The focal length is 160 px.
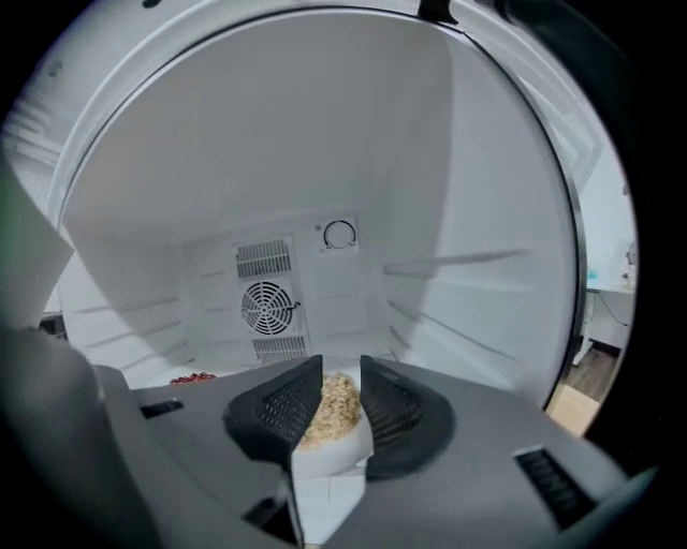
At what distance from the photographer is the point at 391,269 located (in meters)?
0.171

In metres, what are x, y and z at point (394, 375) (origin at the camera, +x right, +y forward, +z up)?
(0.028, 0.076, -0.053)

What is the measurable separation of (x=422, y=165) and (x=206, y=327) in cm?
36.2

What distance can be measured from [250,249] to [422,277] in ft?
0.761

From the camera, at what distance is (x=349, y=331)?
23.4cm

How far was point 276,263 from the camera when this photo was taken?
0.745 ft

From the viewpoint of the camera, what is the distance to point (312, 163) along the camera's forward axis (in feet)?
0.384

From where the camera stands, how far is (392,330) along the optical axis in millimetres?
196

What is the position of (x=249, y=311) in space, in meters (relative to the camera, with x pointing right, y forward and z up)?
(-0.144, 0.228, -0.054)

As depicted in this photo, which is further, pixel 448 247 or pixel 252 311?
pixel 252 311

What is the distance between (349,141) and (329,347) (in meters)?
0.251

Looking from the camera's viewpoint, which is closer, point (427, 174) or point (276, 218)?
point (427, 174)

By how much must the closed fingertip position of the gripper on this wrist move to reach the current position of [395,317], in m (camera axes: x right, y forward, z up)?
(0.068, 0.073, 0.005)

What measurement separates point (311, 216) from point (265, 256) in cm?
9.1

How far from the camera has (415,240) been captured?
11.0 centimetres

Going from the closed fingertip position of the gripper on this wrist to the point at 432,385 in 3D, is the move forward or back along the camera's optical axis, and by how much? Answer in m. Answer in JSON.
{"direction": "back", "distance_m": 0.045}

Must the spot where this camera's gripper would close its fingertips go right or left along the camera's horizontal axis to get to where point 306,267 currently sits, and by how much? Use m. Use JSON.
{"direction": "left", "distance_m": 0.045}

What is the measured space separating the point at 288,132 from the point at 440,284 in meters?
0.136

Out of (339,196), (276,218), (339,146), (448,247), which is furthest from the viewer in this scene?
(276,218)

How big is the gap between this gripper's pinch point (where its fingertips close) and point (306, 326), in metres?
0.137

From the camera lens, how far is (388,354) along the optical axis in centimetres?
21.6

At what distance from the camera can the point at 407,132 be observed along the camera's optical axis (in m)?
0.076

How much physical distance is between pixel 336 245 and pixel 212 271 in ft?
0.691

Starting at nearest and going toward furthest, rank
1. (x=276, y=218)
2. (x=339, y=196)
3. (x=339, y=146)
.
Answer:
(x=339, y=146), (x=339, y=196), (x=276, y=218)

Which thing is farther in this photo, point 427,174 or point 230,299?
point 230,299

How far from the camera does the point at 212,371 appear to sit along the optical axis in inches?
9.29

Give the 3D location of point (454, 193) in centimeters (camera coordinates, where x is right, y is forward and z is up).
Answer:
(5.4, 6.4, 4.0)
